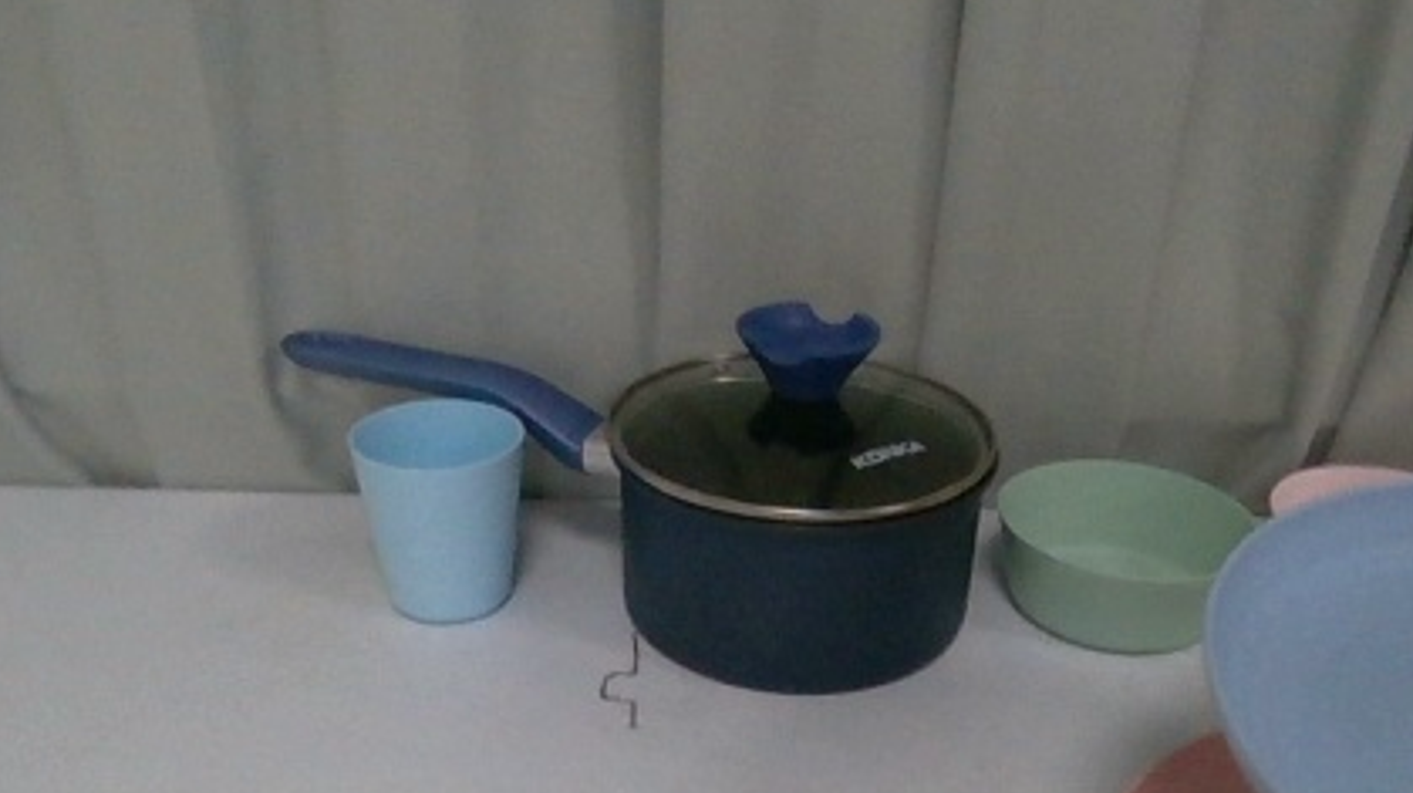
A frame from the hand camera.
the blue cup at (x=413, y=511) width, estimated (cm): 6
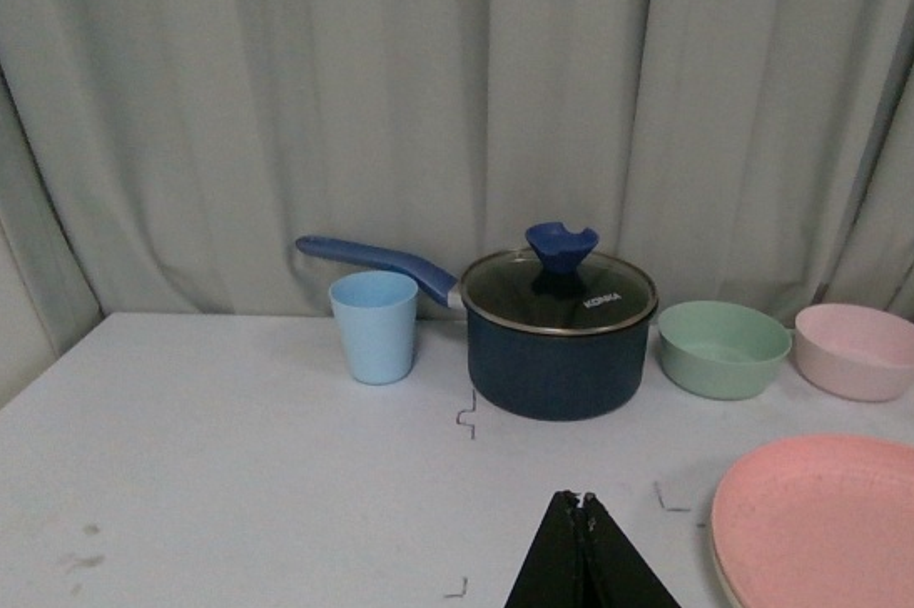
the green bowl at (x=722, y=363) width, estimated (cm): 11
